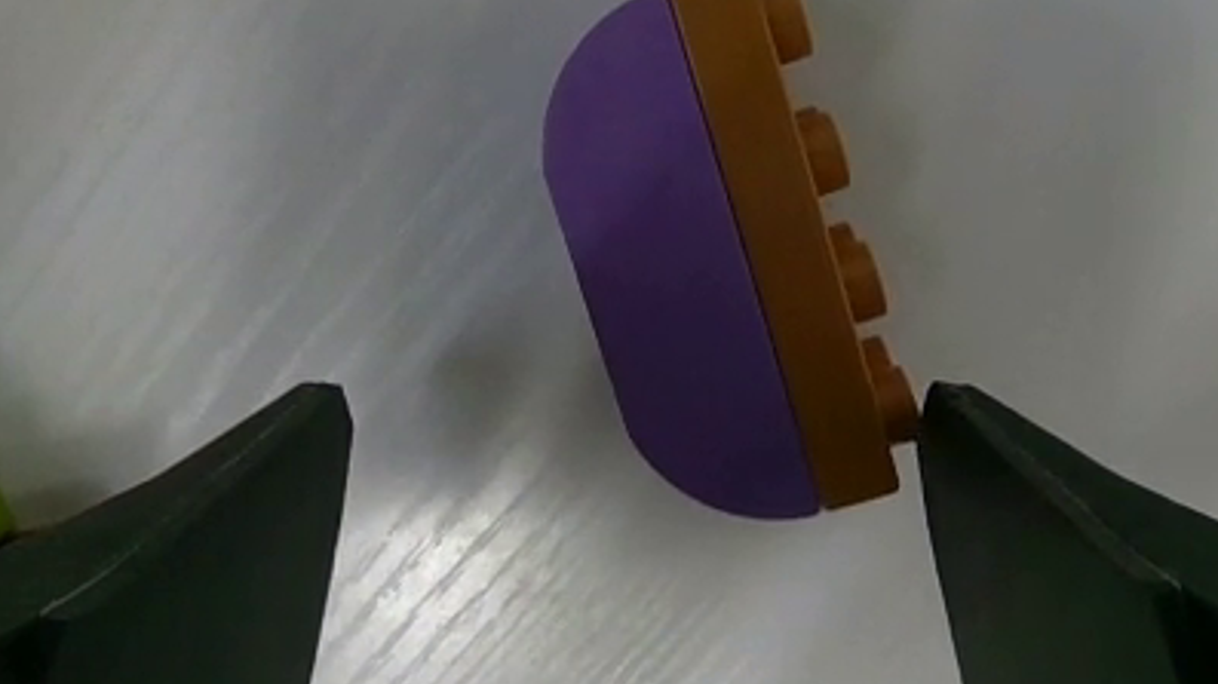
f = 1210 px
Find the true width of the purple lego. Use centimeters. The purple lego is roughly 1.9 cm across.
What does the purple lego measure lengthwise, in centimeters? The object referred to as the purple lego is roughly 5.8 cm long.
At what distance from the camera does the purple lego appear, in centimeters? In this image, the depth of the purple lego is roughly 13.3 cm.
